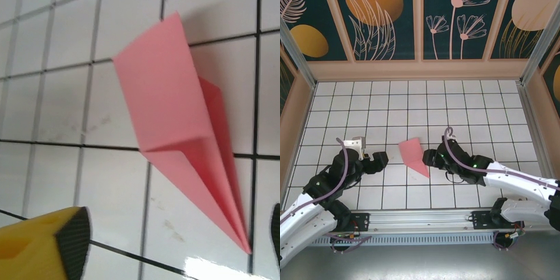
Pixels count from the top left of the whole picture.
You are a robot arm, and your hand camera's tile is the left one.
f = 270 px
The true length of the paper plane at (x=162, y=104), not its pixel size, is seven inches.
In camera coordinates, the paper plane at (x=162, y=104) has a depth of nine inches.
